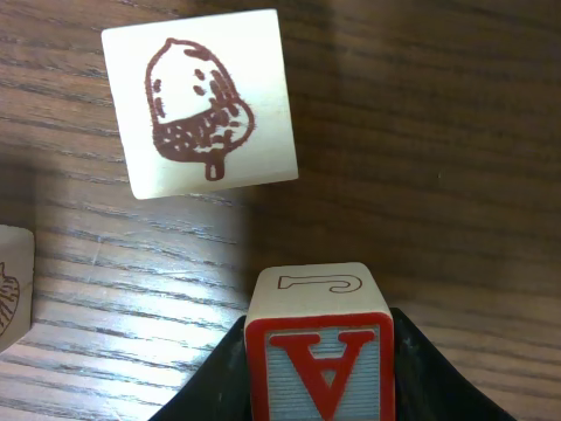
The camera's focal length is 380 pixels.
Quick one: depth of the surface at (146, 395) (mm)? roughly 110 millimetres
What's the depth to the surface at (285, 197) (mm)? roughly 99 millimetres
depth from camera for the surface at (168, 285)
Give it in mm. roughly 104 millimetres
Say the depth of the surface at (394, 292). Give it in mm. roughly 102 millimetres
